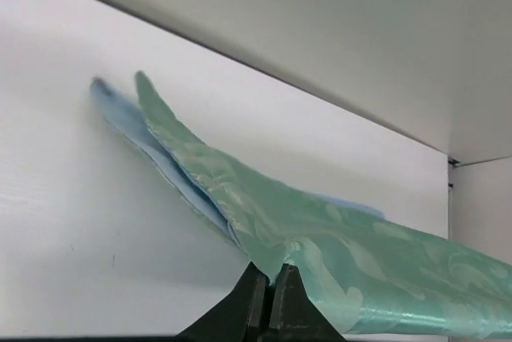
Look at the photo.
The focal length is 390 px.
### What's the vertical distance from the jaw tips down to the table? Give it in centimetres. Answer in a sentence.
To bring its tips level with the table, the hand must descend 36.5 cm.

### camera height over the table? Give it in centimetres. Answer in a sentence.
The camera is 48.8 cm above the table.

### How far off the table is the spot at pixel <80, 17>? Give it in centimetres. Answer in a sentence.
Measured up from the table, the spot at pixel <80, 17> is at 0.0 cm.

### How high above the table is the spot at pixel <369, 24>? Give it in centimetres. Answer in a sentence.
Measured up from the table, the spot at pixel <369, 24> is at 18.9 cm.

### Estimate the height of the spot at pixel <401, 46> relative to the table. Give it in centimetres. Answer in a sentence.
The spot at pixel <401, 46> is 18.8 cm above the table.

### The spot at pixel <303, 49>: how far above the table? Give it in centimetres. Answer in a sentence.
Relative to the table, the height of the spot at pixel <303, 49> is 8.4 cm.

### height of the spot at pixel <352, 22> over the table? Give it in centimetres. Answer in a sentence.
Measured up from the table, the spot at pixel <352, 22> is at 17.6 cm.

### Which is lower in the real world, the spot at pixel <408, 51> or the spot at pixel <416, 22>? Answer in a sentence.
The one that's lower is the spot at pixel <408, 51>.

